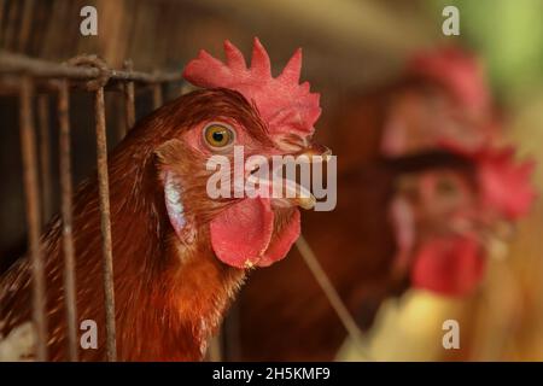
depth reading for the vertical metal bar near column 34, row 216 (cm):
54
